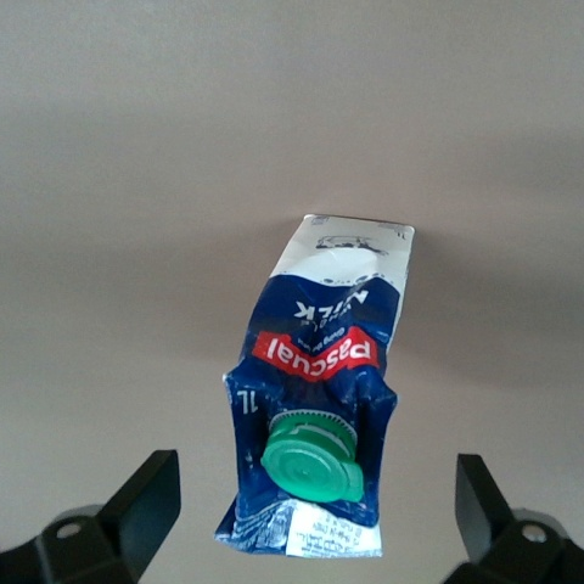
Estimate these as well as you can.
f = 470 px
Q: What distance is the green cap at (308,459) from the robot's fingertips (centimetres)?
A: 1.7
